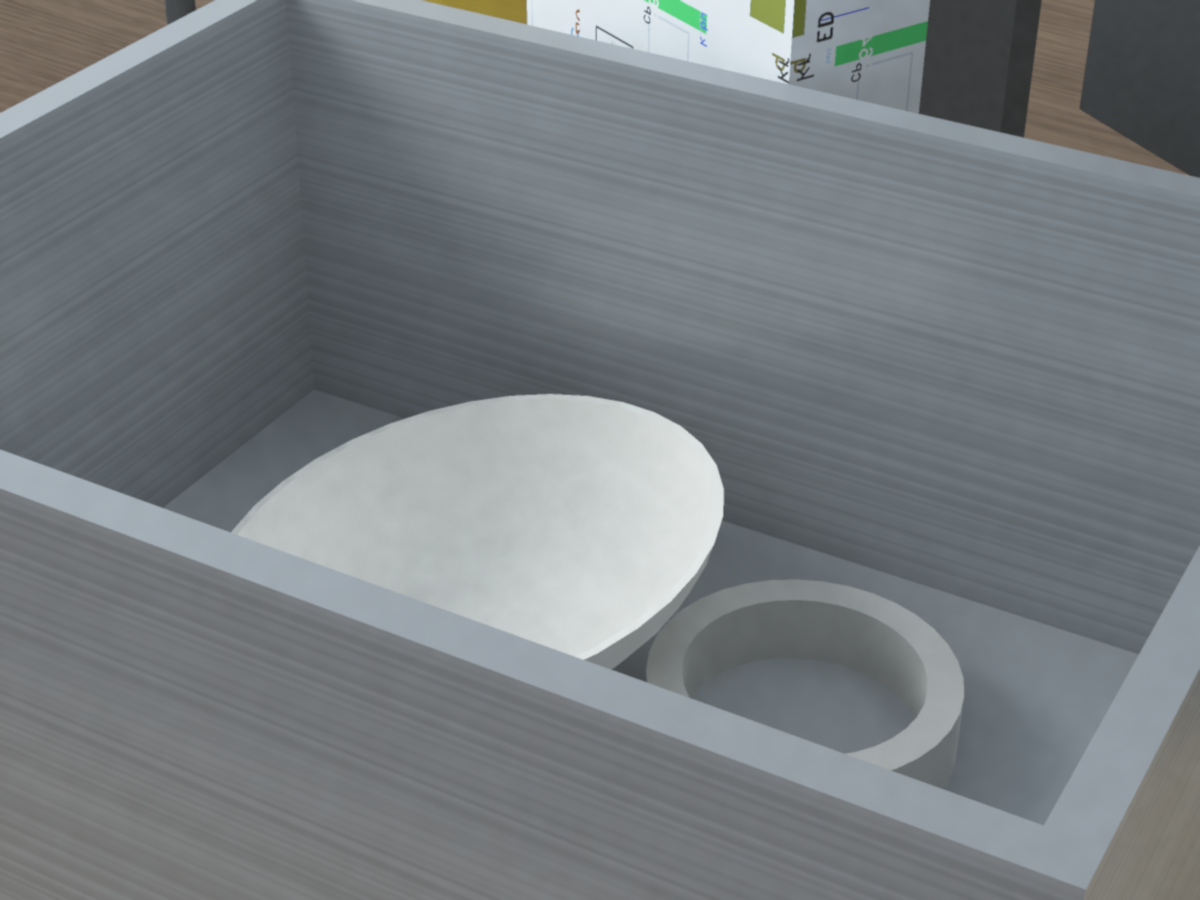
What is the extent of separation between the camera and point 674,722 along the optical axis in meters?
0.432

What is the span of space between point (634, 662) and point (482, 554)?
0.228 feet

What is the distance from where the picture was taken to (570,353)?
0.778m

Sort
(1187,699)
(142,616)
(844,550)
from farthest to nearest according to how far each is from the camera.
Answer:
(844,550) → (142,616) → (1187,699)

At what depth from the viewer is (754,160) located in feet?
2.296

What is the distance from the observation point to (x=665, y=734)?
0.429 meters

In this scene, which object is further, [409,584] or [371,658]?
[409,584]

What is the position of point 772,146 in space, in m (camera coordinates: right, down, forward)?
(0.055, -0.097, 0.694)

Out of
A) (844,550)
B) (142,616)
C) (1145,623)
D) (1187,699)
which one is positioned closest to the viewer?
(1187,699)

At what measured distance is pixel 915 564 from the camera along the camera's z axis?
2.451 ft

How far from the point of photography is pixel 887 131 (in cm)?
67.1

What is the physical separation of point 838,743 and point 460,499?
0.165 metres

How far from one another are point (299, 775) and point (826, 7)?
0.324 meters

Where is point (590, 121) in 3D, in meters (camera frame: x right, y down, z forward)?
(-0.003, -0.110, 0.724)

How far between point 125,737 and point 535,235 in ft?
0.961

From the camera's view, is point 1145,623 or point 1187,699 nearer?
point 1187,699

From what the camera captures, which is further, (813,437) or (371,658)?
(813,437)

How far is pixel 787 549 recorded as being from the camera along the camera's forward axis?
76.7 centimetres

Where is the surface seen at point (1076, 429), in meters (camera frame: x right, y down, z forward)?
(0.152, -0.007, 0.689)

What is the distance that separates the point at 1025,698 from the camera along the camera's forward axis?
699mm

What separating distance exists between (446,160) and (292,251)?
0.083 metres

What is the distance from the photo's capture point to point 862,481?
2.431 feet

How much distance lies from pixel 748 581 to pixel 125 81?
0.267 meters
